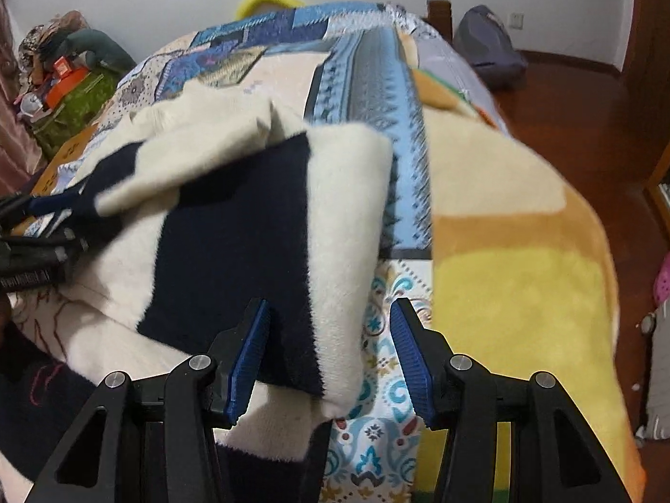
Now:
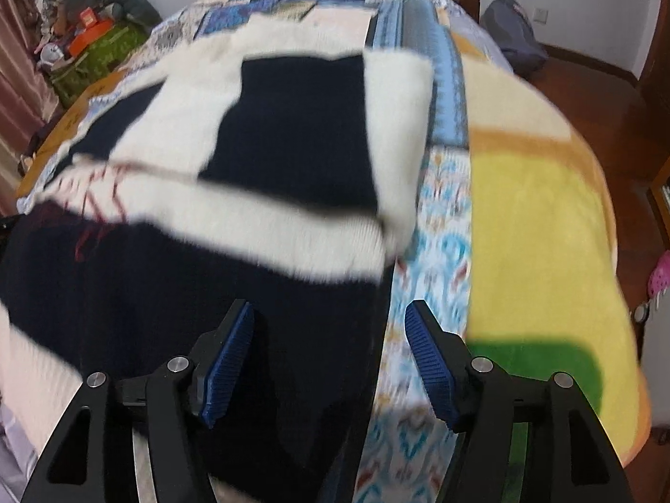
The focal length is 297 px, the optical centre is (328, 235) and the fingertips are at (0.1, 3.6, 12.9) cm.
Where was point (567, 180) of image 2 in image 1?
[559, 267]
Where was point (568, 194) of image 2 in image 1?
[560, 286]
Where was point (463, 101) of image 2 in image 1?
[425, 179]
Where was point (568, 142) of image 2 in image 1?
[560, 210]
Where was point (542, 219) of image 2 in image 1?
[521, 336]
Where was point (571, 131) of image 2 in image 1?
[565, 190]
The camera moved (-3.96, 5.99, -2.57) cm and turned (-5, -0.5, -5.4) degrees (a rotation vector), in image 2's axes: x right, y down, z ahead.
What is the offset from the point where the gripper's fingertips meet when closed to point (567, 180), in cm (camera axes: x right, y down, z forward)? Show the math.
Same point in image 1: (559, 267)
Lens distortion: too large to triangulate
Depth by eye ≈ 16.1 cm
Right of the camera ≈ 17.5 cm
Down from the camera ≈ -4.0 cm
Offset = (right, down, depth) - fingertips = (17.5, -4.0, 16.1) - (0.1, 3.6, 12.9) = (17.4, -7.6, 3.2) cm
If I closed now, would that point be between the fingertips? no
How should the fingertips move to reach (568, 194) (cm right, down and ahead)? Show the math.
Same point in image 1: (560, 286)
Lens distortion: too large to triangulate
Depth by eye ≈ 15.6 cm
Right of the camera ≈ 16.9 cm
Down from the camera ≈ -2.9 cm
Offset = (right, down, depth) - fingertips = (16.9, -2.9, 15.6) - (0.1, 3.6, 12.9) = (16.8, -6.5, 2.7) cm
If I closed now, would that point be between the fingertips? no
